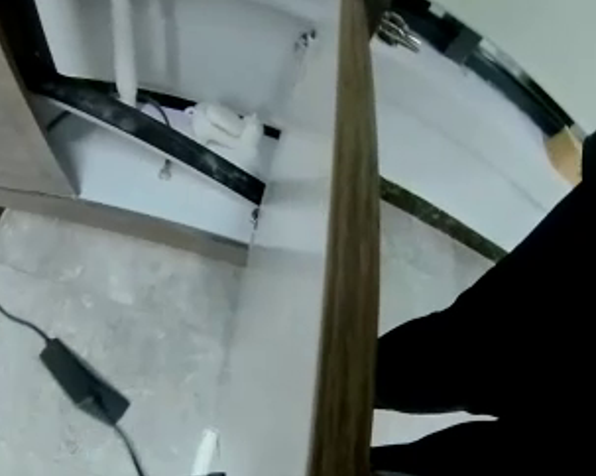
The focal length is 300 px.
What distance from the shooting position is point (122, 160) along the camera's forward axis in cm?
63.5

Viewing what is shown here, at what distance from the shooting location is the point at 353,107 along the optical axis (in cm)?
13.0

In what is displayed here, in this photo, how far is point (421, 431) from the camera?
66.6 centimetres

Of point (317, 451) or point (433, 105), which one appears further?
point (433, 105)

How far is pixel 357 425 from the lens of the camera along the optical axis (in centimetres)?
7.4

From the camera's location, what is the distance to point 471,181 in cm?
88.3

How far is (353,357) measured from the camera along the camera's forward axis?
0.083 meters

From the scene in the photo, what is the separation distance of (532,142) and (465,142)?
200 mm

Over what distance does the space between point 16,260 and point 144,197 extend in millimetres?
417

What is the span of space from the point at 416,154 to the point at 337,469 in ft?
3.011

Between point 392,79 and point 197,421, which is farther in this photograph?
point 392,79

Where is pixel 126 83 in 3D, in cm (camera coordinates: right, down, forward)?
(-35.1, -35.1, 59.2)

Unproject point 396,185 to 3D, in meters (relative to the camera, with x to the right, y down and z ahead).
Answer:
(0.312, -0.175, 0.971)

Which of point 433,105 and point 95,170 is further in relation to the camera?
point 433,105

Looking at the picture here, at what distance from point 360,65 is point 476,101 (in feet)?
2.531

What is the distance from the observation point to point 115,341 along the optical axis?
586 mm

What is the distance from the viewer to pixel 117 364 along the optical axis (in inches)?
22.04
